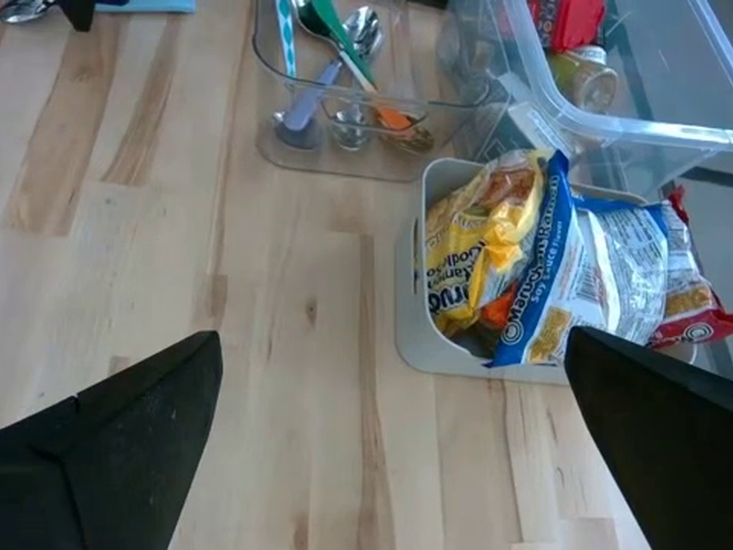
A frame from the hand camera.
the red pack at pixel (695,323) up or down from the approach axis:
down
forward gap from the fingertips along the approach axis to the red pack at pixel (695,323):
190 millimeters
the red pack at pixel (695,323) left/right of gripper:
right
